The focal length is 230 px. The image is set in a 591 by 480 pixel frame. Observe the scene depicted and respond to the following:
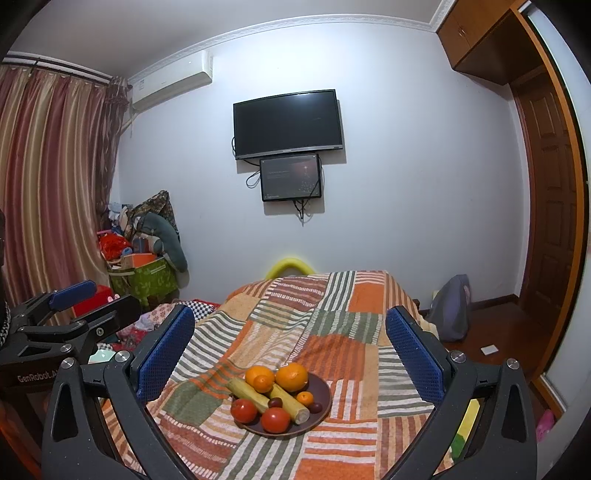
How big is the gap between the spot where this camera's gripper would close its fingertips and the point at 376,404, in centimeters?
38.0

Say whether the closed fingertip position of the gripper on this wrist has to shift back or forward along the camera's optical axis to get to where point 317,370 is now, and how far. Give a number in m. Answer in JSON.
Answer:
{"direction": "forward", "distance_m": 0.331}

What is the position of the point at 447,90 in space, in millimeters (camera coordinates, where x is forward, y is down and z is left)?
(1133, -1190, -1220)

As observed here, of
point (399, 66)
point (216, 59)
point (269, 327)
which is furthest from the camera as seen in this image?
point (216, 59)

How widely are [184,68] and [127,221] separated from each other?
1361 millimetres

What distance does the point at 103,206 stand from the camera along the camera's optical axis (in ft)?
5.155

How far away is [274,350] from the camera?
53.2 cm

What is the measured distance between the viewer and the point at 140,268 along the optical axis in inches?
54.14

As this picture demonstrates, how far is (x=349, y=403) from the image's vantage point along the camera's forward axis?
13.81 inches

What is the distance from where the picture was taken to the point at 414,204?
4.544 ft

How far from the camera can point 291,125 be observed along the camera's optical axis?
1.361m

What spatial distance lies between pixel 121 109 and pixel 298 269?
2.341 m

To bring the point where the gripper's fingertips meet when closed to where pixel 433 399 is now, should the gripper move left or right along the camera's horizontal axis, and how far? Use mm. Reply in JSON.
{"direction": "right", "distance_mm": 54}

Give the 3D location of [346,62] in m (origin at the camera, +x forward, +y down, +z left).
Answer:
(1.248, -1.340, -0.423)

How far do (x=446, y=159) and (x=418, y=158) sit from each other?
24.1 centimetres

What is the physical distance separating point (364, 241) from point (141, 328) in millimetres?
1457

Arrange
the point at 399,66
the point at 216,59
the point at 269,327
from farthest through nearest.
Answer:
the point at 216,59 > the point at 399,66 > the point at 269,327

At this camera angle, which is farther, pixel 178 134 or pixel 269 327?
pixel 178 134

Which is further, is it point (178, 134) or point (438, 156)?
point (178, 134)

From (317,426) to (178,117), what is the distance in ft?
6.893

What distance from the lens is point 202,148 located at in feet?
5.142

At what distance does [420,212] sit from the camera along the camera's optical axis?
138.8cm

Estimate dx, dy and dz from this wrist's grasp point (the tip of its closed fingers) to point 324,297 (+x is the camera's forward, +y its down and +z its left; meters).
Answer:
(0.665, 0.151, -0.125)

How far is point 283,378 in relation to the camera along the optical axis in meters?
0.403

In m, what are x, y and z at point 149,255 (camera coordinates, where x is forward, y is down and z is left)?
(1.504, 0.082, 1.058)

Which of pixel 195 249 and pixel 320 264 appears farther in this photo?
pixel 195 249

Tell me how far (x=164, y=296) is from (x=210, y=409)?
148.9 centimetres
